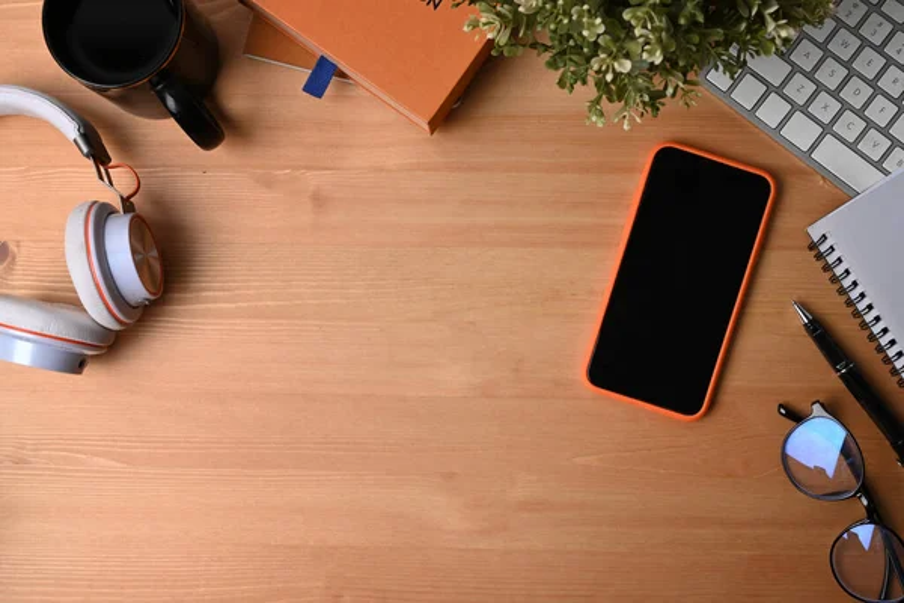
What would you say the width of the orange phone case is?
approximately 7.5cm

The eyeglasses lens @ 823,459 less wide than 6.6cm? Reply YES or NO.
YES

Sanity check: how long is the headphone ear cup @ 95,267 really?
approximately 7.1cm

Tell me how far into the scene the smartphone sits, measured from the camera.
approximately 69.5cm

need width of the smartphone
approximately 7.2cm

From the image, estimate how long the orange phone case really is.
approximately 15.0cm

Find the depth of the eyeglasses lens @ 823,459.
approximately 68.0cm

